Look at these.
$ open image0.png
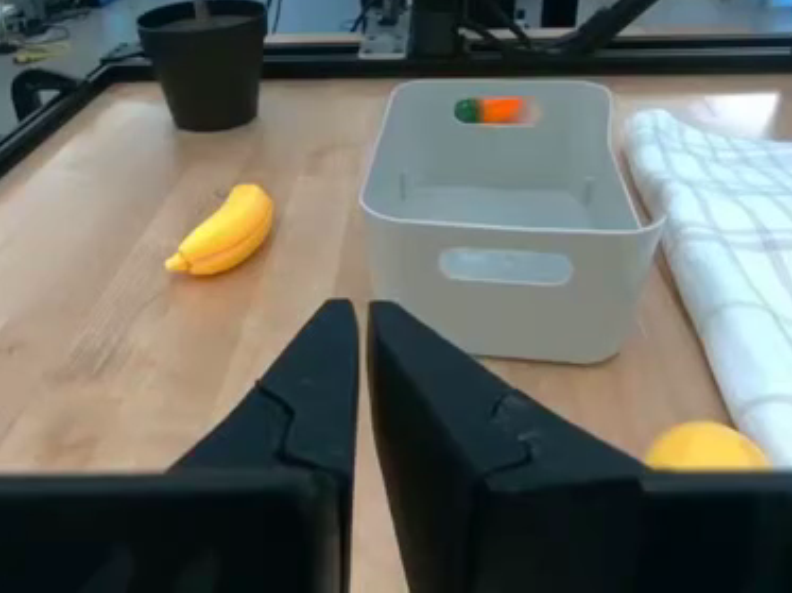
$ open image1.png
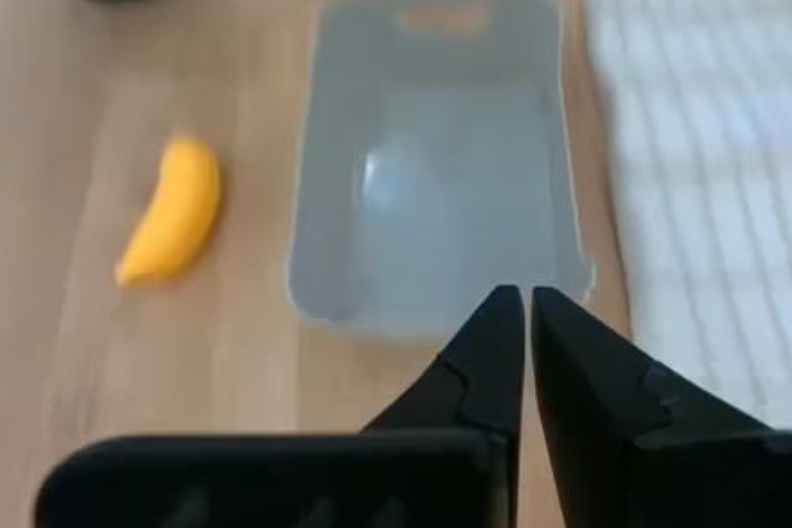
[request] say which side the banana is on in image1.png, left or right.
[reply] left
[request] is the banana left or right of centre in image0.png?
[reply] left
